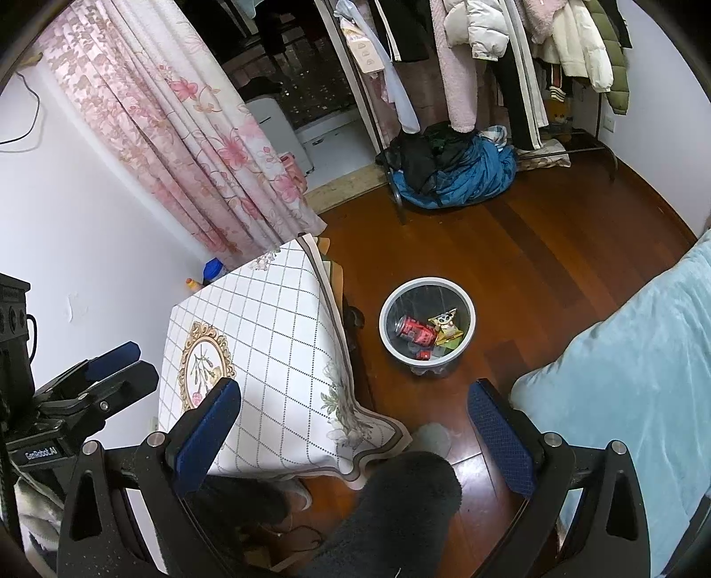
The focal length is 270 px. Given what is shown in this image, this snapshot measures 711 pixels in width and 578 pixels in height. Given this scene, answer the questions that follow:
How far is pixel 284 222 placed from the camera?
1326mm

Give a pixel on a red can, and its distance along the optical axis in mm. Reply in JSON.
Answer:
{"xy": [416, 331], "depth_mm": 731}

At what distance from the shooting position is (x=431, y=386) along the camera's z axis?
2.703 ft

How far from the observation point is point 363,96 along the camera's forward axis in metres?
0.91

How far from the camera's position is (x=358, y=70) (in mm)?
805

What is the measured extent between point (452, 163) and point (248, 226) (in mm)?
987

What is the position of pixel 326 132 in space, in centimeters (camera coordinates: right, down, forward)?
(-25.6, -160.8, 226.0)

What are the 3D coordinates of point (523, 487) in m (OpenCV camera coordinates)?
(0.053, 0.058, 0.059)

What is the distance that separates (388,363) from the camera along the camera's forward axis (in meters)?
0.92

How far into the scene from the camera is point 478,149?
0.95 m

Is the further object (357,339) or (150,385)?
(357,339)

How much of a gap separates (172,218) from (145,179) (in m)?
0.44

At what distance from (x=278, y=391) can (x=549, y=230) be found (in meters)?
1.18

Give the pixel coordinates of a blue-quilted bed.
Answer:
[631,356]

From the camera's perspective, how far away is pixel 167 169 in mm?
849

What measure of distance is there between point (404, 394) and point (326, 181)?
1.43 meters

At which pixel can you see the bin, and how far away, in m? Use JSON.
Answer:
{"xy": [387, 331], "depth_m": 0.702}

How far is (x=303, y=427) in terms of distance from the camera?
455mm

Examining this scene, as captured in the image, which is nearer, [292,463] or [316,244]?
[292,463]
